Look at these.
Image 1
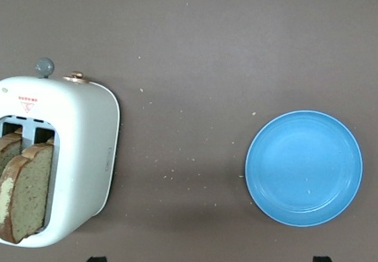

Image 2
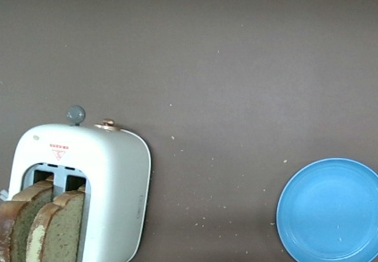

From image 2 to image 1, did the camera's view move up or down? Down.
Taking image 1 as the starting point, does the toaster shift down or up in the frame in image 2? Down.
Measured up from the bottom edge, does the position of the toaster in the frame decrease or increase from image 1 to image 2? Decrease.
